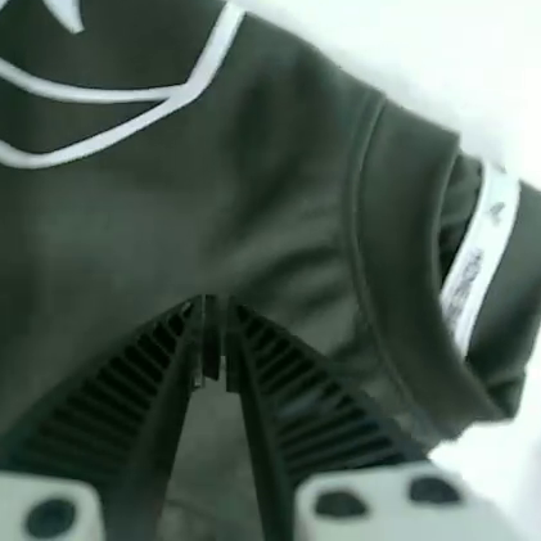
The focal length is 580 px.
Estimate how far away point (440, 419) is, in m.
0.170
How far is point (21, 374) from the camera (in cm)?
16.4
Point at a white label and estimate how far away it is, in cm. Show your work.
Location: (477, 258)
Opposite edges: (458, 253), (498, 267)
Size in the image = sqrt((498 - 458)^2 + (267 - 253)^2) = 42 px
Actual size ≈ 1.2 cm
Depth = focal length * actual size / size in the image = 580 * 1.2 / 42 = 16.6 cm
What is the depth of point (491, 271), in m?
0.160
